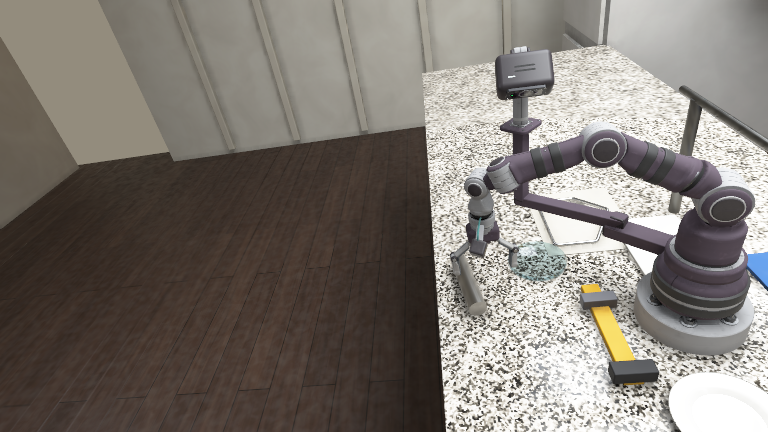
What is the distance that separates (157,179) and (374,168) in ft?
6.353

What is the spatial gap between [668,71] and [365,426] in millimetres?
2105

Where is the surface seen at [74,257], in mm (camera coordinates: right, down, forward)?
(-2065, 277, 3043)

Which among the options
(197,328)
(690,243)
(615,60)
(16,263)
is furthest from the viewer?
(16,263)

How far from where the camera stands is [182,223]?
10.424ft

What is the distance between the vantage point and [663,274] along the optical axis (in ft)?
2.460

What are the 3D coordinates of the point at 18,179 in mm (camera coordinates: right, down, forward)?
(-3049, -305, 3805)

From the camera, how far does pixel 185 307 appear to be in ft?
7.912

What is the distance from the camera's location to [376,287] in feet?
7.500

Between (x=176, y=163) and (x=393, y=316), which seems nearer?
(x=393, y=316)

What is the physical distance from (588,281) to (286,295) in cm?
172.2

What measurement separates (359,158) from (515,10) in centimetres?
157.7

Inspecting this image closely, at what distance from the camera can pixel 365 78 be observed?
12.027ft

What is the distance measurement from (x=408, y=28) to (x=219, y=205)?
1924mm

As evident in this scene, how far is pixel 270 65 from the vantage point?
364.5 centimetres

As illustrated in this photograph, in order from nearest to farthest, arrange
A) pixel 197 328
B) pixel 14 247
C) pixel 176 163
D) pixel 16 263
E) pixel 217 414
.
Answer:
1. pixel 217 414
2. pixel 197 328
3. pixel 16 263
4. pixel 14 247
5. pixel 176 163

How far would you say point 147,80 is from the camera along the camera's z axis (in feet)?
12.348

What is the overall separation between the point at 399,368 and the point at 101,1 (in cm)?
351.1

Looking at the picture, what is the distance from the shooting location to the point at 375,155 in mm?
3555

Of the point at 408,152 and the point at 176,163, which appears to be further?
the point at 176,163

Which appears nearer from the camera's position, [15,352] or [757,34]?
[757,34]

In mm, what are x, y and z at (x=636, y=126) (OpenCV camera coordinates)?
(791, -280, 1429)

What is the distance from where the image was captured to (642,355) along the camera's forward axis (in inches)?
29.99
